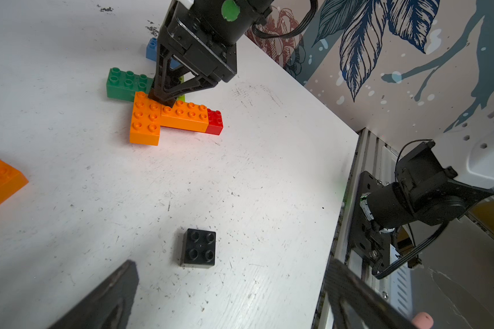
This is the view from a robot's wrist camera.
Input: Break down the path from the hand to the dark green brick at pixel (x=124, y=83) into its three gripper-frame parts.
Output: The arm brings its fingertips to the dark green brick at pixel (x=124, y=83) by translating the gripper 5 inches to the left, 2 inches up and 8 inches forward.
Input: What would it take, sideways and vertically, for the arm to point at the outer orange brick at pixel (x=143, y=129)?
Output: The planar move that aligns the end effector with the outer orange brick at pixel (x=143, y=129) is 4 inches to the left and 1 inch up.
Input: Give me the fingertip distance to the black square.
Output: Measured from the fingertips, the black square is 4 inches away.
Input: Would a 10 inches advance of the TCP along its approach vector fall short of the outer orange brick at pixel (x=143, y=129)? Reply YES or NO.
Output: NO.
